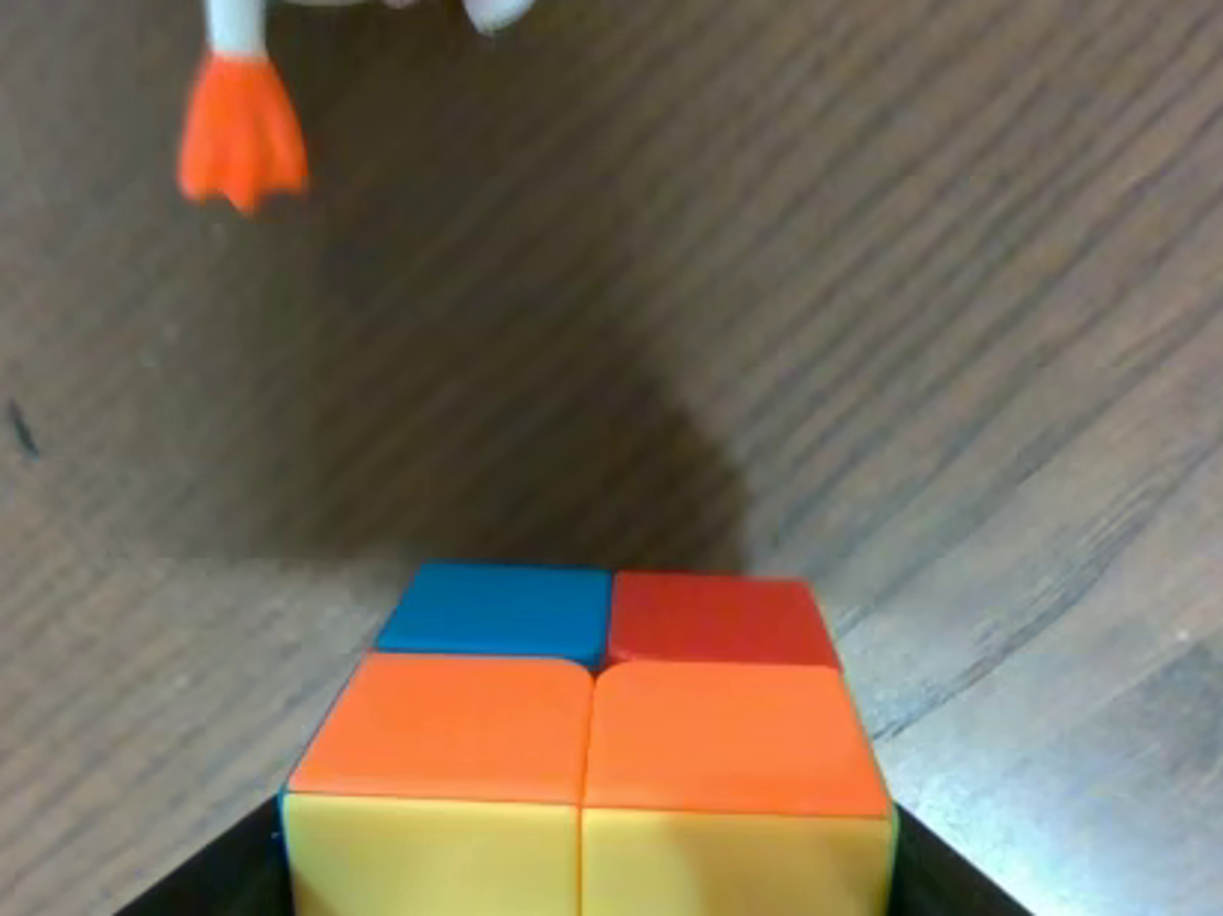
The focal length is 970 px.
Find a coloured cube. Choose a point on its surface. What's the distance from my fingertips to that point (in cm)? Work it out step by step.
Where the fingertips would meet: at (576, 873), depth ≈ 9.5 cm
Coloured cube: at (690, 616), depth ≈ 11.1 cm
Forward = object depth - fingertip depth = 11.1 - 9.5 = 1.6 cm
Right of the fingertips ≈ 1.3 cm
Down from the fingertips ≈ -2.4 cm
Distance = √(forward² + right² + down²) = √(1.6² + 1.3² + (-2.4)²) = 3.2 cm
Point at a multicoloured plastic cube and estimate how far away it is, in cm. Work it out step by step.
Position in the image: (592, 804)
Edges: (284, 811), (890, 811)
Apparent size = 890 - 284 = 606 px
True size ≈ 4.9 cm
Distance = focal length · true size / apparent size = 970 · 4.9 / 606 = 7.8 cm
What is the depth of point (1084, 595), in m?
0.135
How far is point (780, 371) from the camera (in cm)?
13.2
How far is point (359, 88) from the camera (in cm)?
13.0
